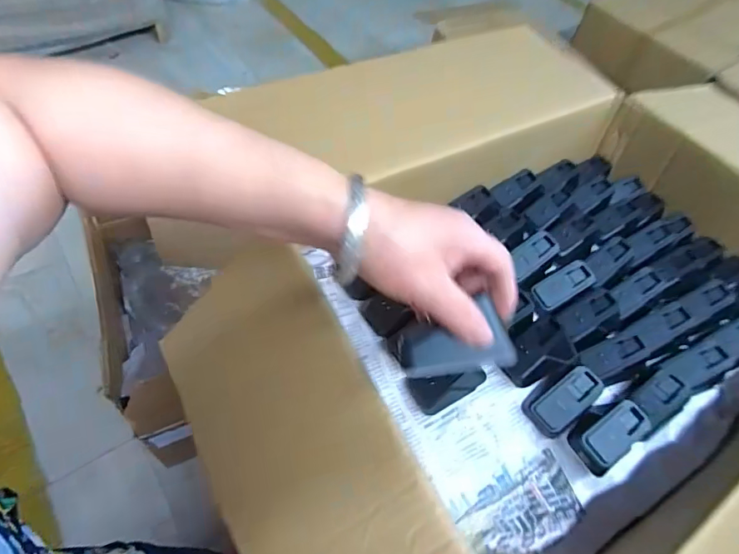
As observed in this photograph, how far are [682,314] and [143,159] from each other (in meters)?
0.502

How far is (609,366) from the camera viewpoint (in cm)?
44.9

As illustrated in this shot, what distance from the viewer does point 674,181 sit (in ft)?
1.949

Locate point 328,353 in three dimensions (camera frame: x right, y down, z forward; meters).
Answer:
(-0.031, 0.057, 0.349)

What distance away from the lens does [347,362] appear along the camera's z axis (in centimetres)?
33.7

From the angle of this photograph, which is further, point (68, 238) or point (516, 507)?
point (68, 238)

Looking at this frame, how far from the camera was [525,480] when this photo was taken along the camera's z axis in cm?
41.4

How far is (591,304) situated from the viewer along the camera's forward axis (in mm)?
481

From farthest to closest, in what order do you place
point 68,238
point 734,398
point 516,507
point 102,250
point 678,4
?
point 678,4
point 68,238
point 102,250
point 734,398
point 516,507

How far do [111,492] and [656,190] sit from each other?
113.6 cm

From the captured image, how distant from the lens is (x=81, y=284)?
123.4 centimetres

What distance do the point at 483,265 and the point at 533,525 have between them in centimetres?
25.8

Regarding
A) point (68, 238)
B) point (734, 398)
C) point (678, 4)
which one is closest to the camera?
point (734, 398)

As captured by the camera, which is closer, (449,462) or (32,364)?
(449,462)

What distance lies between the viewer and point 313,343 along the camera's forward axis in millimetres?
359

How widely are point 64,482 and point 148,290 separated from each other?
42.8 centimetres

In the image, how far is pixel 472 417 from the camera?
0.434m

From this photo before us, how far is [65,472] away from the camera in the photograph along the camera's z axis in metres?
0.985

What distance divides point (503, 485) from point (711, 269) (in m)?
0.364

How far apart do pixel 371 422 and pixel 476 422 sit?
0.503 feet

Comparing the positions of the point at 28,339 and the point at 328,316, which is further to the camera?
the point at 28,339

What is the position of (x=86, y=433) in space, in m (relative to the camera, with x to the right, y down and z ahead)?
(-0.630, 0.349, 1.043)

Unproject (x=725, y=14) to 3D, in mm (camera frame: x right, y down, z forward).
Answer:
(1126, -831, 1486)
